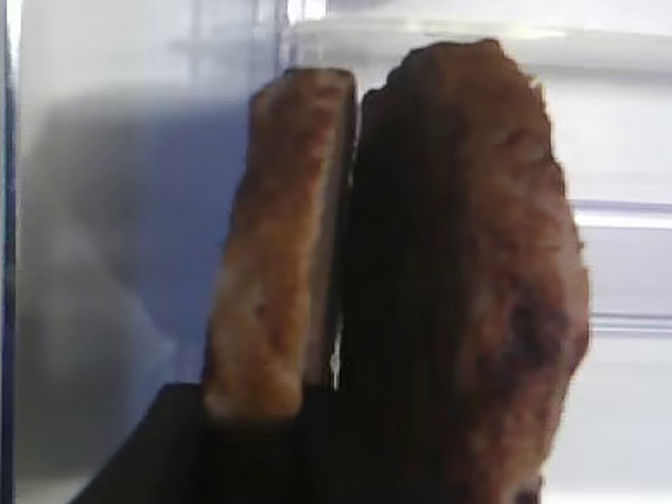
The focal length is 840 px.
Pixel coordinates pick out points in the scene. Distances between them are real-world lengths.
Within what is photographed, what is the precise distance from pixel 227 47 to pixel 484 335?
103mm

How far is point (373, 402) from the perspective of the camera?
0.464 ft

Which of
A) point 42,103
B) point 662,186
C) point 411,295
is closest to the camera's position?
point 411,295

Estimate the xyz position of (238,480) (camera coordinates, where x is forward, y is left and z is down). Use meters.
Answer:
(0.109, 0.013, 0.030)

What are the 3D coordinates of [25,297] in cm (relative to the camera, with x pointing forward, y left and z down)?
(18.8, 7.1, 1.0)

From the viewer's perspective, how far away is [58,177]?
0.18 m

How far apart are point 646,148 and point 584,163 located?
0.052 feet

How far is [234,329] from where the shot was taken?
10.6 centimetres

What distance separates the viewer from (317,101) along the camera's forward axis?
0.382 feet

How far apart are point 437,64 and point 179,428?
0.07 m

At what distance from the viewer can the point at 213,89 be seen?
0.19 metres

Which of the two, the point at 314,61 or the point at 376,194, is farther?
the point at 314,61

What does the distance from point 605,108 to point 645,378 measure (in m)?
0.07

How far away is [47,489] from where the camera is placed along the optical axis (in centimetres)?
19.7

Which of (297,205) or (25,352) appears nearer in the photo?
(297,205)

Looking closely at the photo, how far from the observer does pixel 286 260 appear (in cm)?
10.6

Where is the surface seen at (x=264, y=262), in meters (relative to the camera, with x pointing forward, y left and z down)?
(0.106, 0.009, 0.001)

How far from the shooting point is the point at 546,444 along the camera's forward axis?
0.12 m

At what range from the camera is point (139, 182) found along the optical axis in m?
0.19

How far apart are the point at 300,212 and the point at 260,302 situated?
0.041ft

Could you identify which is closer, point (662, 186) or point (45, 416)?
point (45, 416)

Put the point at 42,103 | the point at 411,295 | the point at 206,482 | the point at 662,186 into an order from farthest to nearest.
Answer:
the point at 662,186, the point at 42,103, the point at 411,295, the point at 206,482

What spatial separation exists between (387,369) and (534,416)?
29mm
